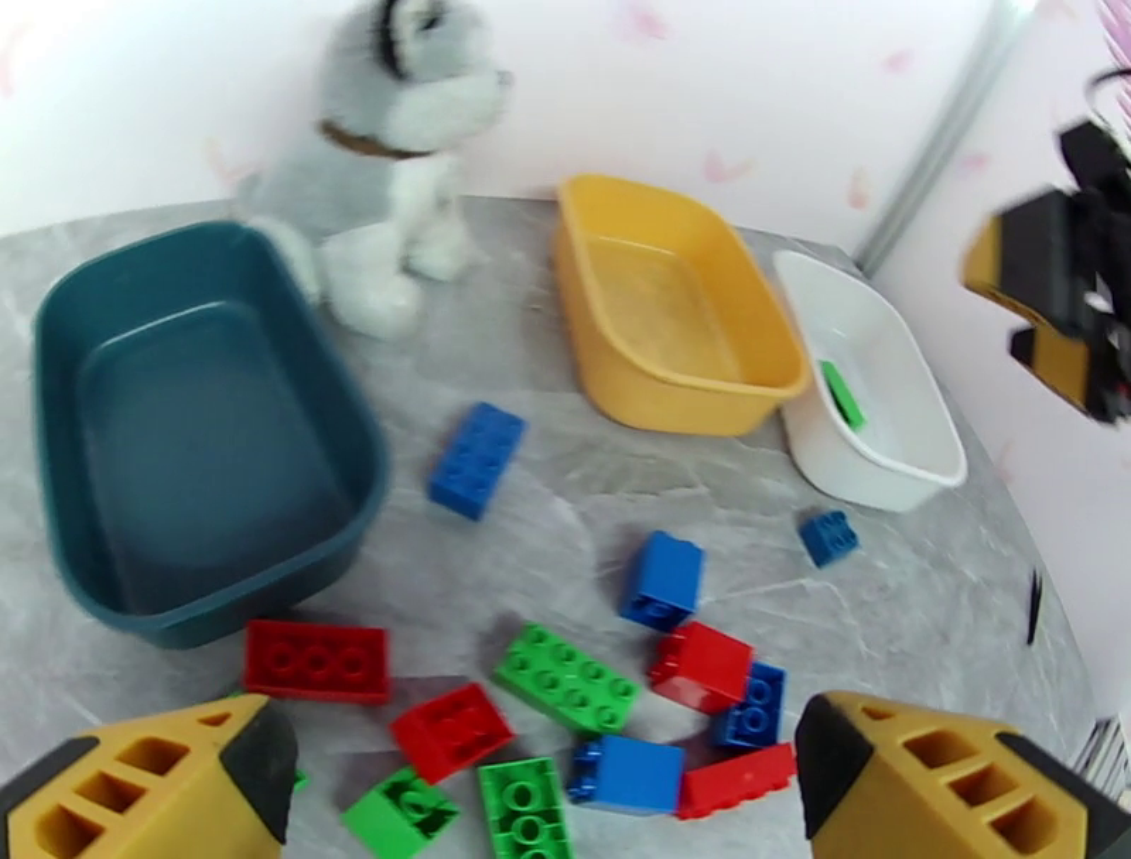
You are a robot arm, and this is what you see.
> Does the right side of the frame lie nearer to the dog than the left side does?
No.
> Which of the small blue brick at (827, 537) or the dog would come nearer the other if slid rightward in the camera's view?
The dog.
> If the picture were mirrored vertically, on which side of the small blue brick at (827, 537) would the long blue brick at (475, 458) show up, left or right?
Left.
